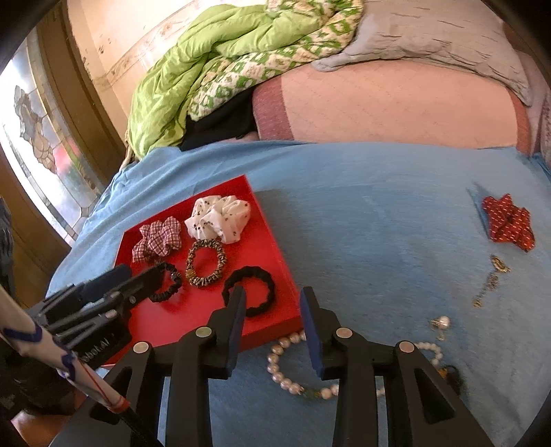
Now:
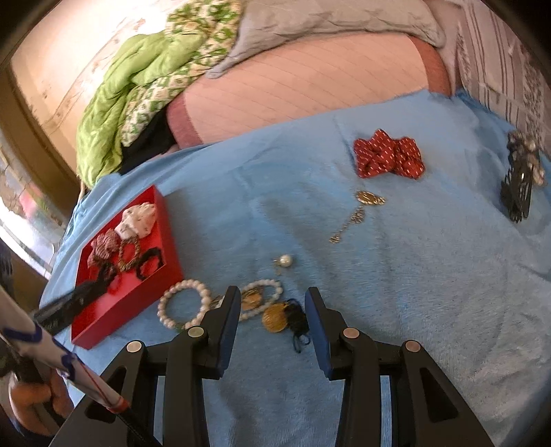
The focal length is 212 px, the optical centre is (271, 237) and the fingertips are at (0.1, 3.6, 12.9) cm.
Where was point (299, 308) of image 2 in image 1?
[458, 377]
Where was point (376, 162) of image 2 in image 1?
[509, 230]
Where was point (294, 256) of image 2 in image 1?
[451, 319]
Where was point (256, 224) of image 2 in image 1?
[408, 271]
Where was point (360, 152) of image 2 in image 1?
[493, 213]
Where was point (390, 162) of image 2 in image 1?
[518, 233]
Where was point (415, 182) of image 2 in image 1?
[524, 254]
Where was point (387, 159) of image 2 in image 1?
[517, 230]
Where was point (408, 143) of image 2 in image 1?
[526, 215]
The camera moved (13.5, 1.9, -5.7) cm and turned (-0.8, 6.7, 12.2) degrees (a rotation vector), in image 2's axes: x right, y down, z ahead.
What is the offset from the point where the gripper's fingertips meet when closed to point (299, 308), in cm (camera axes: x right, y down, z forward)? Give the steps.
In image 1: (458, 377)
Lens distortion: too large to triangulate
Depth ≈ 16.4 cm
Right of the camera ≈ 2.3 cm
Down from the camera ≈ 5.8 cm
From the fingertips = (right, down, depth) - fingertips = (2.3, 5.8, 16.4) - (0.1, 3.6, 12.9) = (2.2, 2.2, 3.5) cm
Between the fingers? no
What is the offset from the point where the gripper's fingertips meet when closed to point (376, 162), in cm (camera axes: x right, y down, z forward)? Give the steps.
In image 1: (509, 230)
Lens distortion: too large to triangulate
Depth ≈ 21.1 cm
Right of the camera ≈ 12.0 cm
Down from the camera ≈ -8.6 cm
From the fingertips = (right, down, depth) - fingertips = (12.0, -8.6, 21.1) - (0.1, 3.6, 12.9) = (11.9, -12.2, 8.2) cm
Between the fingers? no
